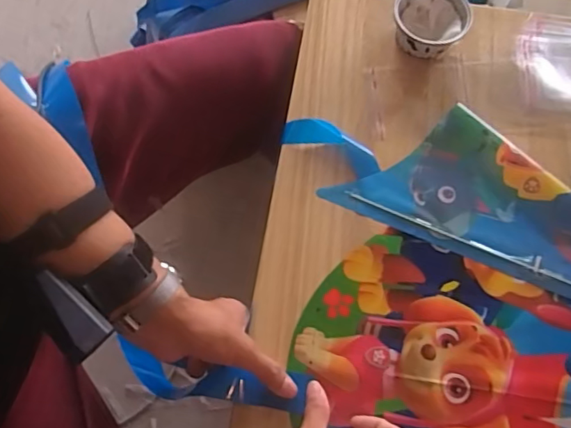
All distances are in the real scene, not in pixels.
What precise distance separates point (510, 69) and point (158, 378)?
1.689 ft

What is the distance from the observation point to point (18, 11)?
133.4cm

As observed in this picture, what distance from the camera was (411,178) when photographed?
1.875 feet

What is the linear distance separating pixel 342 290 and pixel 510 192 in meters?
0.205

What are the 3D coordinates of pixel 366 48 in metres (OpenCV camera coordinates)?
(0.095, -0.194, 0.630)

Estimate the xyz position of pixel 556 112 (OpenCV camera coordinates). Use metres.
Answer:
(0.300, -0.112, 0.607)

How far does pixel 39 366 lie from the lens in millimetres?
480

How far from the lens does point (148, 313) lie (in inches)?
16.61

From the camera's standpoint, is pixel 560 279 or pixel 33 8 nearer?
pixel 560 279

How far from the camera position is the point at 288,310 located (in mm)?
524

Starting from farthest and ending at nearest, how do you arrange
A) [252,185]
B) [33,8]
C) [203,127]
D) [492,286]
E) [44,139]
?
[33,8]
[252,185]
[203,127]
[492,286]
[44,139]

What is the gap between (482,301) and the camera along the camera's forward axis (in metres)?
0.533

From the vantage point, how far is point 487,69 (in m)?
0.625

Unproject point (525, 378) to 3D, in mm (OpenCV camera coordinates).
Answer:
(223, 153, 508)

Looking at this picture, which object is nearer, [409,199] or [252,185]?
[409,199]

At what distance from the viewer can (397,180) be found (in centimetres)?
57.0

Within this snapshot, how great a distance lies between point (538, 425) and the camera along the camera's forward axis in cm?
49.5

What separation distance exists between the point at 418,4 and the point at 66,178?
0.448m

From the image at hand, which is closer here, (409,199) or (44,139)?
(44,139)

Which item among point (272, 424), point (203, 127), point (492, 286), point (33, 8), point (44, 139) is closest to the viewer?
point (44, 139)

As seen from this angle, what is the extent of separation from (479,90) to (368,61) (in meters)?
0.129

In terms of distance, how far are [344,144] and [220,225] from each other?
0.630 metres

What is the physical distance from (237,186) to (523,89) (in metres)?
0.675
